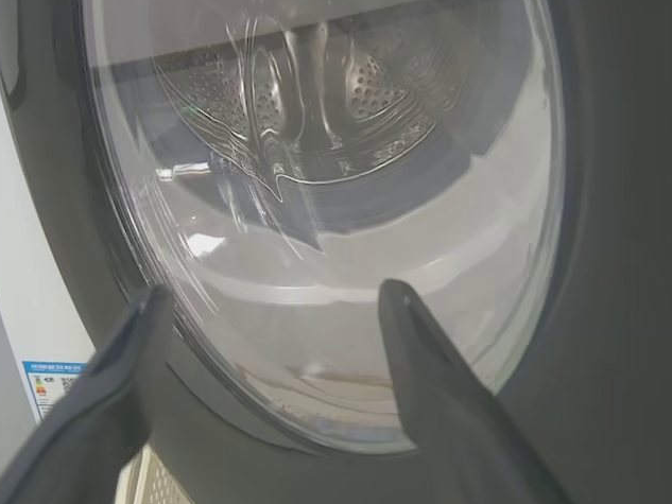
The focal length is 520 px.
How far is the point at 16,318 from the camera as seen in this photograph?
475mm

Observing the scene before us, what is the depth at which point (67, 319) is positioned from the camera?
1.572 ft

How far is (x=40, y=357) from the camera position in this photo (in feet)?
1.658

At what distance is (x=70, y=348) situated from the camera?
0.500 meters

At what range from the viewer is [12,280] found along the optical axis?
1.472 feet
